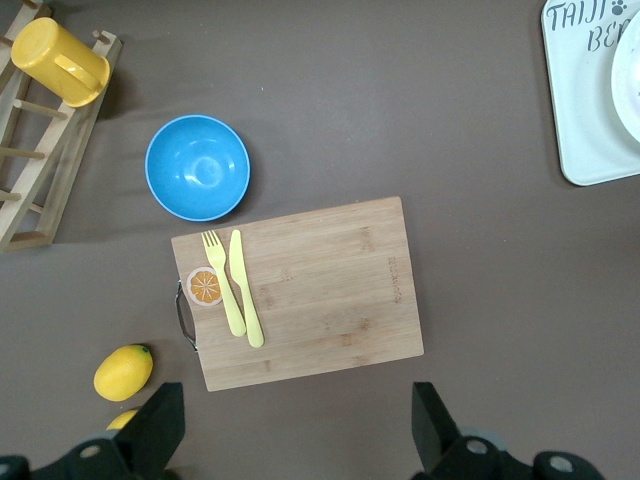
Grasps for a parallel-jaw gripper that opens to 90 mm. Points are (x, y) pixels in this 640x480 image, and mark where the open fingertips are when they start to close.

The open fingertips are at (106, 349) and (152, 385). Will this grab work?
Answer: Yes

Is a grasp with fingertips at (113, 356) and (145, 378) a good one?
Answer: No

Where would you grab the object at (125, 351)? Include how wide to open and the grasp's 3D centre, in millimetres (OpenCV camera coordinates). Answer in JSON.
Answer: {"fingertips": [[106, 349], [148, 390]], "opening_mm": 84, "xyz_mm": [-283, 182, 557]}

